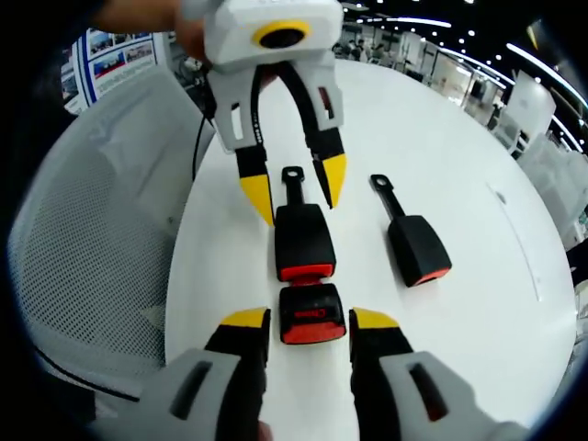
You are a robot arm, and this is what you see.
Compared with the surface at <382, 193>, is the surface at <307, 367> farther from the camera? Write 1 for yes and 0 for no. 0
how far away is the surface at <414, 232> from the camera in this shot about 17.3 centimeters
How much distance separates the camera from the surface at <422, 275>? about 14.4 centimeters
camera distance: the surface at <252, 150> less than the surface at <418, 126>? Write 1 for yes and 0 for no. 1
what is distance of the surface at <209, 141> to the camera about 32.9 centimeters
